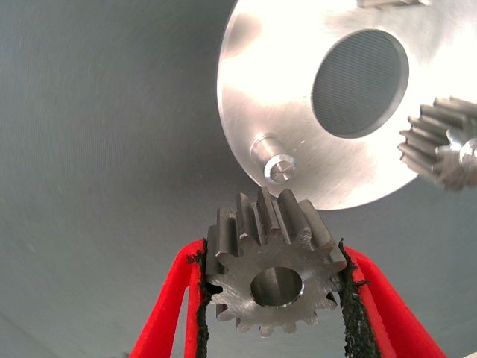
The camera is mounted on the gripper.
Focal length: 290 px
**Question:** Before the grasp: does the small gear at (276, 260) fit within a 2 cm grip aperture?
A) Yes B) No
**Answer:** B) No

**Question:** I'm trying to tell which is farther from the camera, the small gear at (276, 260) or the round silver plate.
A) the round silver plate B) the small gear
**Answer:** A) the round silver plate

